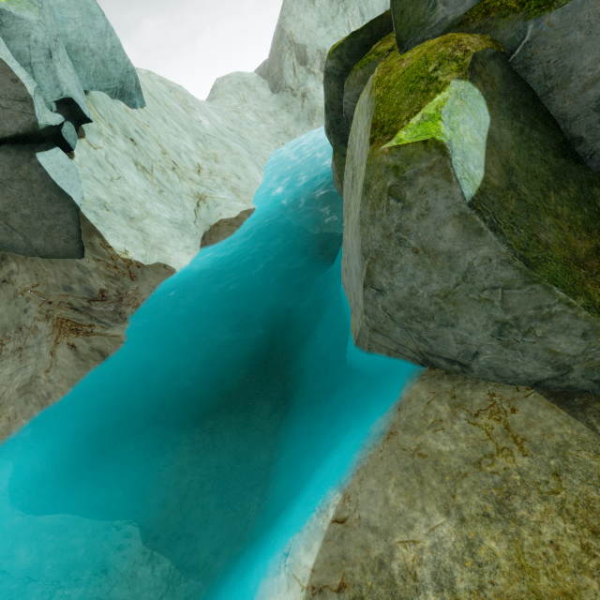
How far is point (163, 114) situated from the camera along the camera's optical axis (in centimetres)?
2014

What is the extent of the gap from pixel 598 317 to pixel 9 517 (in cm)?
1712

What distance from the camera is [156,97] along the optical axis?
20.2 meters

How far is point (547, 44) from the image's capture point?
4.46m

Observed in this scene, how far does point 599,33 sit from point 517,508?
7.12 metres

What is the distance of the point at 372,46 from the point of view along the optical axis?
375 inches

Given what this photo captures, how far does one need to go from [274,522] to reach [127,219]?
16.0 metres

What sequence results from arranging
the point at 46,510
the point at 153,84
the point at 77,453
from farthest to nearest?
the point at 153,84
the point at 77,453
the point at 46,510

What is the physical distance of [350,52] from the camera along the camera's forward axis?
9766 mm

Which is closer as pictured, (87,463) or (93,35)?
(87,463)

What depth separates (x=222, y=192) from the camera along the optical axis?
20375 mm

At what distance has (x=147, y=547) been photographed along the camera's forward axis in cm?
1096

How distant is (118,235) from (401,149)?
1610 cm

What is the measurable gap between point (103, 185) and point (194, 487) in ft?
51.6

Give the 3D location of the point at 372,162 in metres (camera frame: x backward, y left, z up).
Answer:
(-5.12, -1.24, 2.34)

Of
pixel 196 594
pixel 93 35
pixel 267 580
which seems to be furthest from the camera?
pixel 93 35

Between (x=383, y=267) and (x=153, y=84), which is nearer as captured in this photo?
(x=383, y=267)

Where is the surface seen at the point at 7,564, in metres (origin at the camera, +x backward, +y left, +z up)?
(-9.55, 9.32, -8.43)

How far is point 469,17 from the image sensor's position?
518 centimetres

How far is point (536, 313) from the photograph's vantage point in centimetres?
506

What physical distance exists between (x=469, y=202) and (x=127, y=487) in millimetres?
14822

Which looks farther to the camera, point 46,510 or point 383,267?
point 46,510

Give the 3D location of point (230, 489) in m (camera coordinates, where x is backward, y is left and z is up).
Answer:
(-12.49, 2.91, -7.91)
